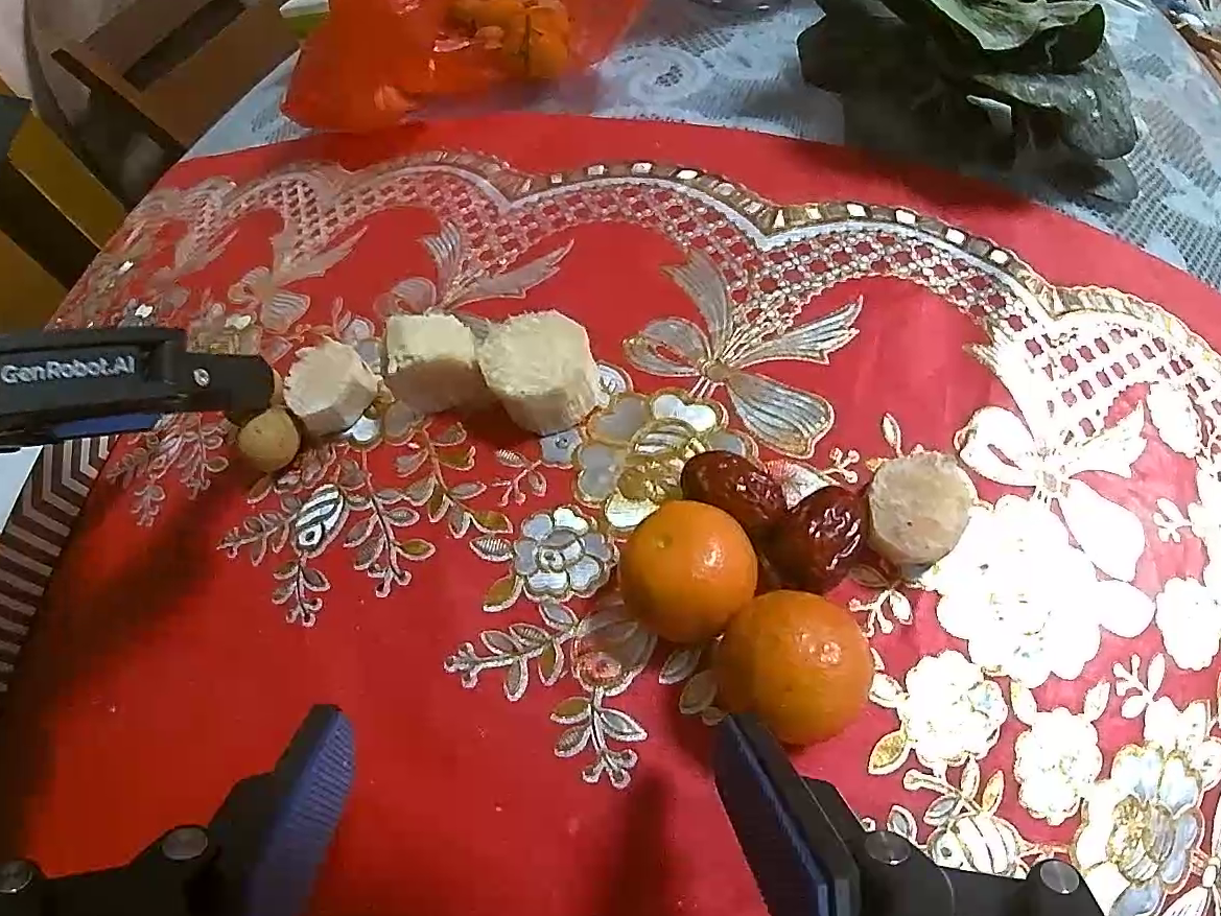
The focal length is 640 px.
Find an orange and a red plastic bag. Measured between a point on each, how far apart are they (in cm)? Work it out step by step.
Orange: at (689, 564), depth ≈ 13.6 cm
Red plastic bag: at (359, 78), depth ≈ 27.2 cm
Offset across the image ≈ 28.8 cm
Depth offset = 27.2 - 13.6 = 13.6 cm
Distance = sqrt(offset across the image^2 + depth offset^2) = sqrt(28.8^2 + 13.6^2) = 31.8 cm
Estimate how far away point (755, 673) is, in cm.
12.3
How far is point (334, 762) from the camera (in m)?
0.10
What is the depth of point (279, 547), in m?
0.21
